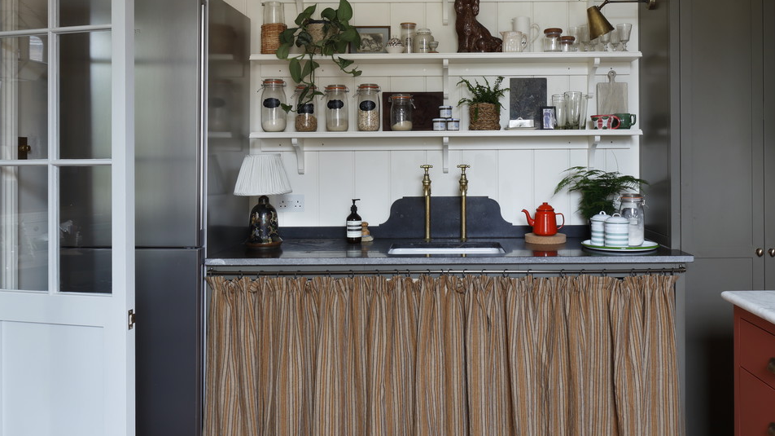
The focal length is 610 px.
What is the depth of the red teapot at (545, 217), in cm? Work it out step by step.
Edges: (526, 218), (564, 218)
Actual span ≈ 18.3 cm
Span in pixels = 564 − 526 = 38 px
Distance = focal length × actual span / span in pixels = 610 × 18.3 / 38 = 293.8 cm
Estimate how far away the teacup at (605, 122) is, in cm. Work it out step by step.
Edges: (591, 121), (620, 122)
Actual span ≈ 14.6 cm
Span in pixels = √((620 − 591)² + (122 − 121)²) = 29 px
Distance = focal length × actual span / span in pixels = 610 × 14.6 / 29 = 307.1 cm
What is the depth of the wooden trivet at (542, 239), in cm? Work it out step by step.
Edges: (524, 239), (566, 240)
Actual span ≈ 19.8 cm
Span in pixels = √((566 − 524)² + (240 − 239)²) = 42 px
Distance = focal length × actual span / span in pixels = 610 × 19.8 / 42 = 287.6 cm
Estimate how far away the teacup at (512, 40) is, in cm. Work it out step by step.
Edges: (501, 41), (527, 41)
Actual span ≈ 13.0 cm
Span in pixels = 527 − 501 = 26 px
Distance = focal length × actual span / span in pixels = 610 × 13.0 / 26 = 305.0 cm
